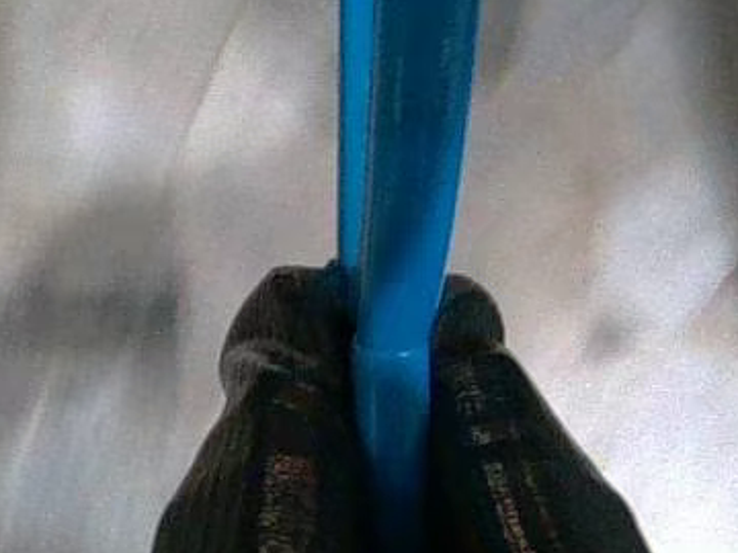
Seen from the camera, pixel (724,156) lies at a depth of 91.6 centimeters.
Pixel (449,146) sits 6.7 centimeters from the camera.
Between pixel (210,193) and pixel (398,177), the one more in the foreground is pixel (398,177).
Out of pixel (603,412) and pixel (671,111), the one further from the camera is pixel (671,111).
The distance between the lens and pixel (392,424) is 7.1 centimeters.
